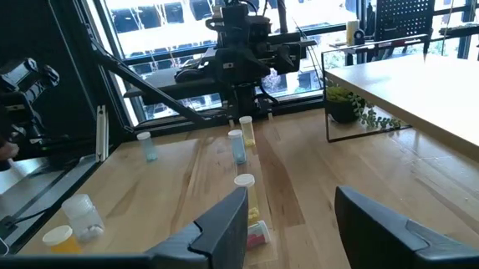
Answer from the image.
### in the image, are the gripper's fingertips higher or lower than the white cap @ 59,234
Higher

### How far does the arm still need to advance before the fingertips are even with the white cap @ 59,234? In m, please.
0.154 meters

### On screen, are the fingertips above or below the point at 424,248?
Above

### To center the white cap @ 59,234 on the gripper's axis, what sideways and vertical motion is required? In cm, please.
Left 25.0 centimeters, down 13.9 centimeters

